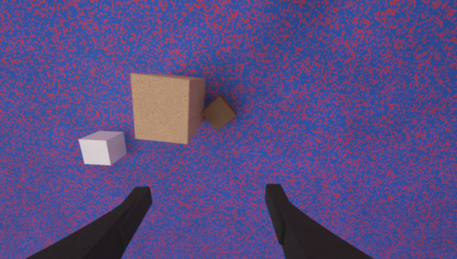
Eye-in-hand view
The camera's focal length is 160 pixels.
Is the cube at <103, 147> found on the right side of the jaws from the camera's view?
No.
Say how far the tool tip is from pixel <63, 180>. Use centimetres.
34.9
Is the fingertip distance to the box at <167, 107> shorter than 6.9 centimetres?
No.
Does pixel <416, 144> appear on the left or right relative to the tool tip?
right
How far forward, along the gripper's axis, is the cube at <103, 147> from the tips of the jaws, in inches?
5.4
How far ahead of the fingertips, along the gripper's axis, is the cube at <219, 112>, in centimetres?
13.4
